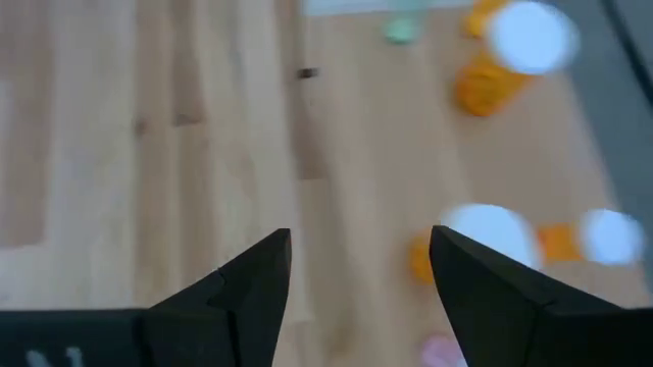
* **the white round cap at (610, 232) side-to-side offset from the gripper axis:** Right: 129 mm.
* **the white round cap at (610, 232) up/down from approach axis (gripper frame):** Down: 25 mm.
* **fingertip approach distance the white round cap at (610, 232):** 50 mm.
